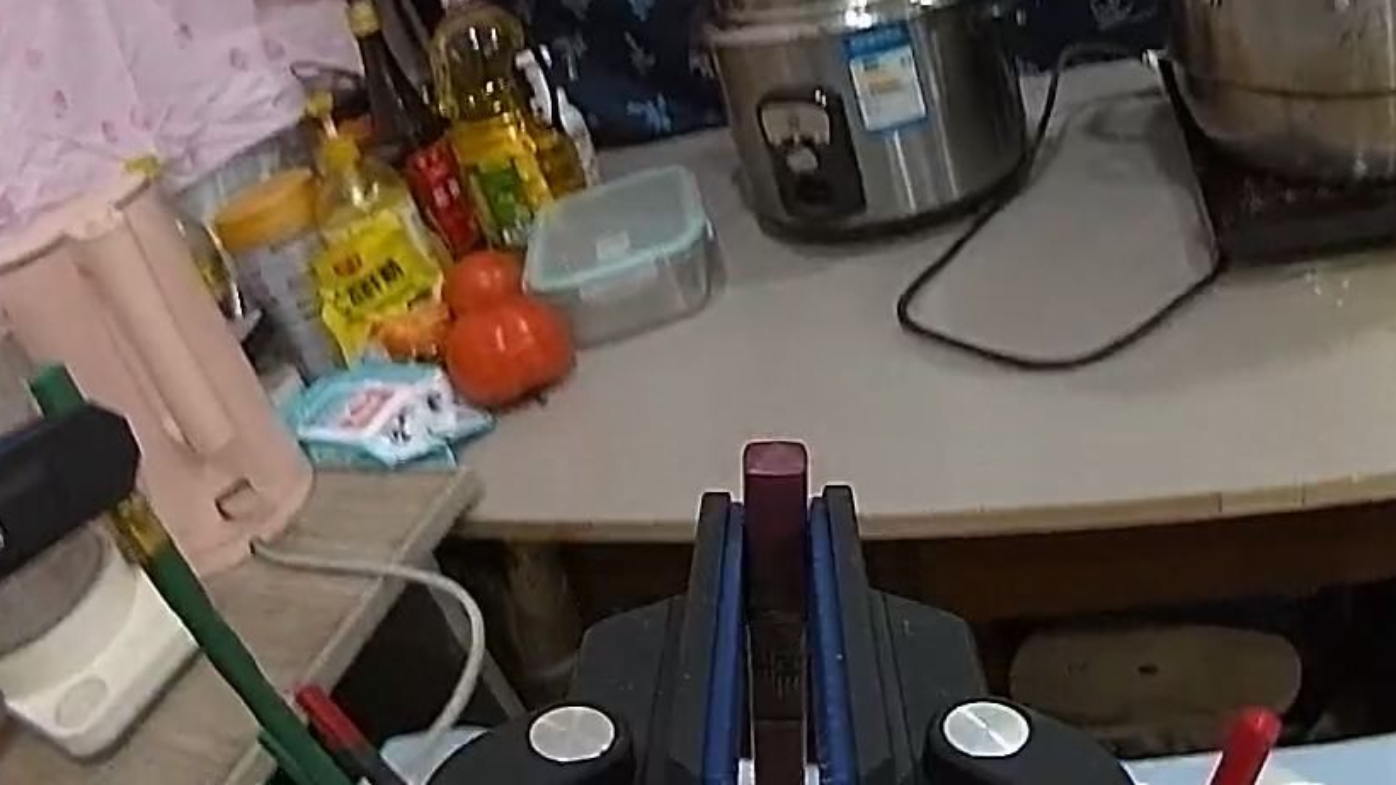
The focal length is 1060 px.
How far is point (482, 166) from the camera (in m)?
0.939
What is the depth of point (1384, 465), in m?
0.461
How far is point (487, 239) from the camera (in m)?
0.972
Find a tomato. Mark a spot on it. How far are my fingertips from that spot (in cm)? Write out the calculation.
Where the fingertips would meet: at (789, 559), depth: about 12.9 cm
Tomato: at (513, 348), depth: about 74.4 cm
Ahead = object depth - fingertip depth = 74.4 - 12.9 = 61.5 cm
Right of the fingertips: about -19.4 cm
Down from the fingertips: about 2.1 cm
Distance = sqrt(ahead^2 + right^2 + down^2) = sqrt(61.5^2 + (-19.4)^2 + 2.1^2) = 64.5 cm
